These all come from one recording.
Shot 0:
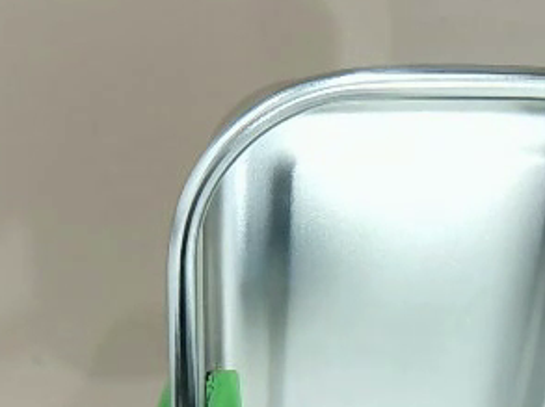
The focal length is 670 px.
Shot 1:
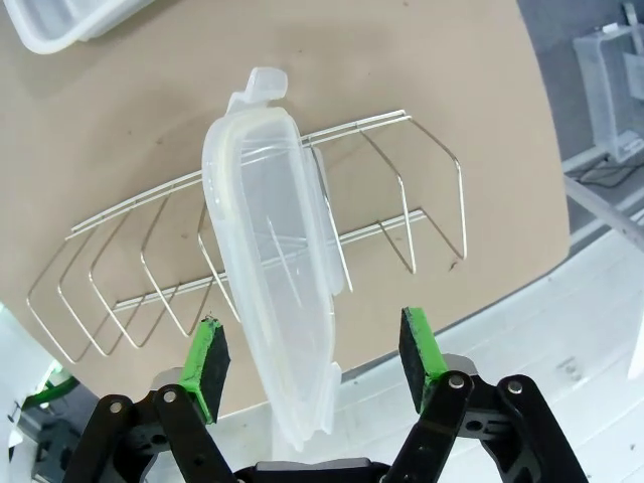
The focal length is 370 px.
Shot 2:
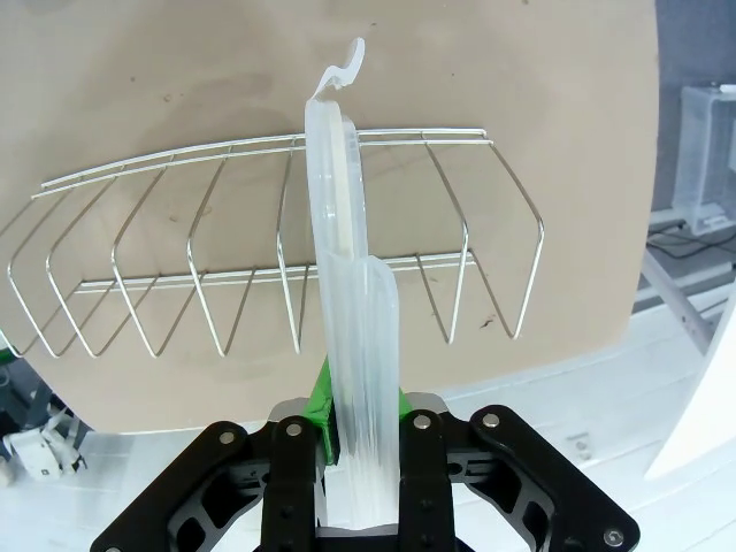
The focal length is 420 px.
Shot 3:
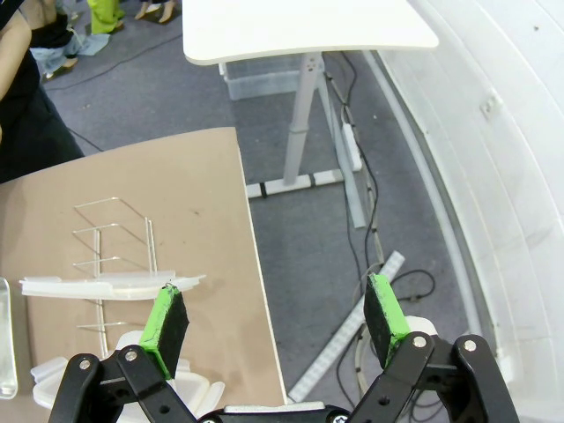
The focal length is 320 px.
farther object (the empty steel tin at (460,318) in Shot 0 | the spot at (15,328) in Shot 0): the spot at (15,328) in Shot 0
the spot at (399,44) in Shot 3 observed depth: 0.68 m
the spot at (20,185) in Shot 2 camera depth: 0.23 m
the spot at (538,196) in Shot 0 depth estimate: 0.21 m
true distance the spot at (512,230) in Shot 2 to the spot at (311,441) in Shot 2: 0.21 m
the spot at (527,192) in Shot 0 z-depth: 0.21 m
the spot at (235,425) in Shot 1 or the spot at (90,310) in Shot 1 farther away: the spot at (235,425) in Shot 1
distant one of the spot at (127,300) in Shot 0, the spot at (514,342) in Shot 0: the spot at (127,300) in Shot 0
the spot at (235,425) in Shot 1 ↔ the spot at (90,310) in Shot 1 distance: 1.53 m
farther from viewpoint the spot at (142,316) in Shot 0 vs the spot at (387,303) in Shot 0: the spot at (142,316) in Shot 0
